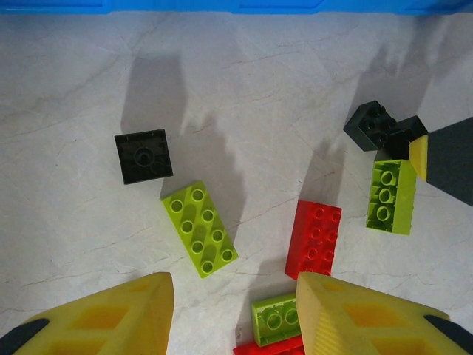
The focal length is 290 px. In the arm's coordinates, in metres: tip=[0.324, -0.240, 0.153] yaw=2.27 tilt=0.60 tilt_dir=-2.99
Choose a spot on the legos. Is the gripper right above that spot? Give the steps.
Legos: pixel (199, 228)
Where the gripper would land: (179, 237)
Error right in the picture ≈ 0.013 m
Error up in the picture ≈ 0.006 m
Picture right, in the arm's axes = (cos(yaw), sin(yaw)) = (cos(2.27), sin(2.27)) = (-0.644, 0.765)
Picture up, in the arm's axes = (-sin(yaw), cos(yaw)) = (-0.765, -0.644)
Move = error right · picture right + error up · picture up = 0.013 · (-0.644, 0.765) + 0.006 · (-0.765, -0.644) = (-0.013, 0.006) m
Target = tip + move = (0.324, -0.240) + (-0.013, 0.006) = (0.311, -0.234) m
Distance to move = √((-0.013)² + 0.006²) = 0.014 m
Lined up (within 0.02 m)? 0.014 < 0.02, so yes
